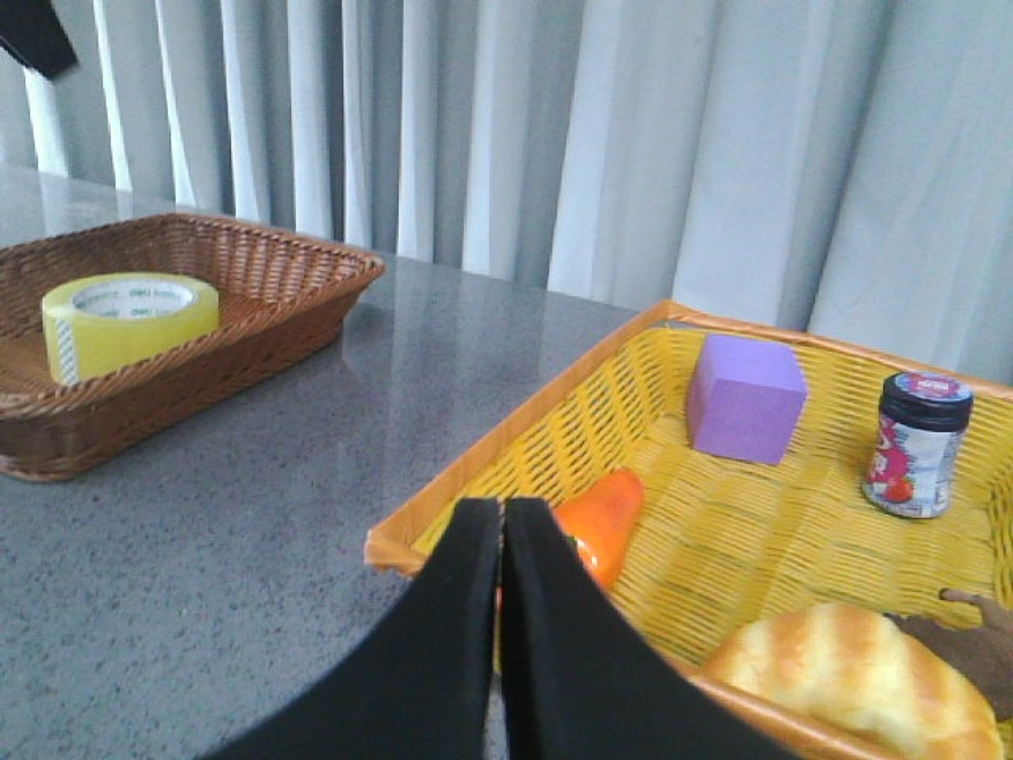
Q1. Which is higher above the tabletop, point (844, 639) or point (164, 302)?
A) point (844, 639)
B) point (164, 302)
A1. A

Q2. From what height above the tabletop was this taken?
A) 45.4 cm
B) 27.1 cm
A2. B

